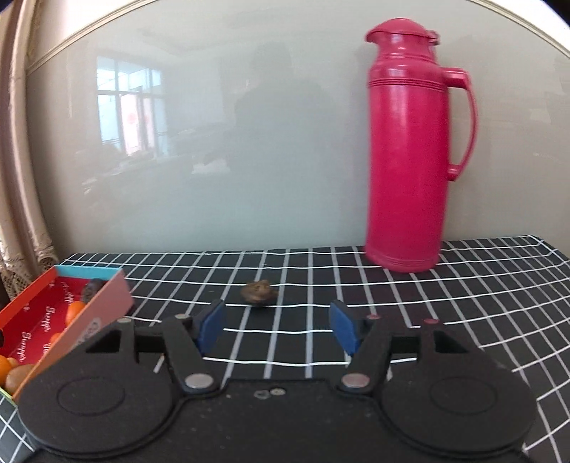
1. How far is the tall pink thermos jug at column 410, row 149 to the box at column 103, row 316? Tell me briefly.
Approximately 0.458 metres.
2. How far is the black checked tablecloth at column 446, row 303 to the brown fruit at column 259, row 293? Tell me briefly.
Approximately 0.249 metres.
3. How long is it, the brown fruit? Tell me briefly.
Looks like 0.047 metres.
